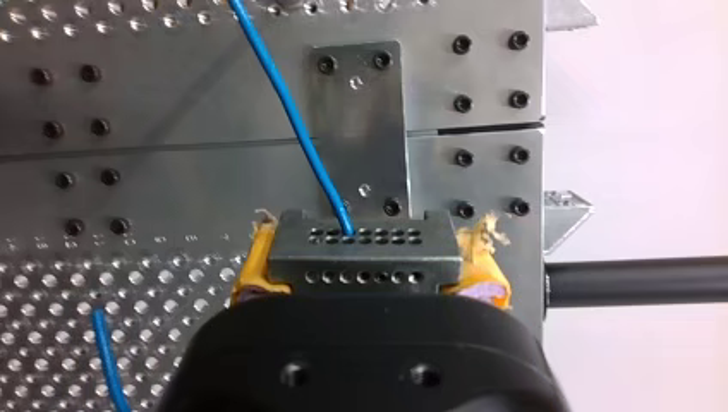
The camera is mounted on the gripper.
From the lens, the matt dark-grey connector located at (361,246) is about 12 cm away.
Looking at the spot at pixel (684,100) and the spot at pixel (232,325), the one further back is the spot at pixel (684,100).
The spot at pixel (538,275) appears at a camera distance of 31 cm.
